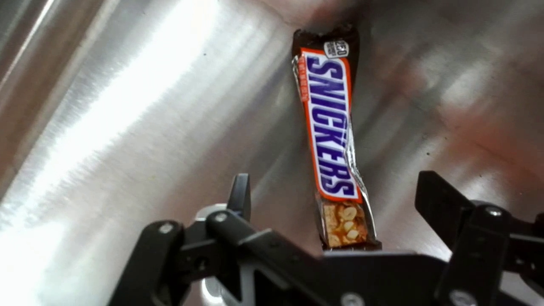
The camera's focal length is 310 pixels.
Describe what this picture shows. A wrapped Snickers bar lies on a shiny metal surface, with black gripper fingers reaching in from the bottom of the picture.
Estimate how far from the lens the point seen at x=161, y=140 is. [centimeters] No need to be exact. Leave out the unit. 19
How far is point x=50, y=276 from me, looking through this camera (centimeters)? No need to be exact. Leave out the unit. 20
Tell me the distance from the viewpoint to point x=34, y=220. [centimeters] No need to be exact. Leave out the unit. 19
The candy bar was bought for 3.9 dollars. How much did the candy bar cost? The candy bar cost 3.9 dollars.
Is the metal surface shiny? Yes, it is.
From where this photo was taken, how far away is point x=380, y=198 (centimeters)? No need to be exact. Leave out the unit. 19
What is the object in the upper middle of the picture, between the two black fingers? It is a Snickers candy bar in its wrapper.
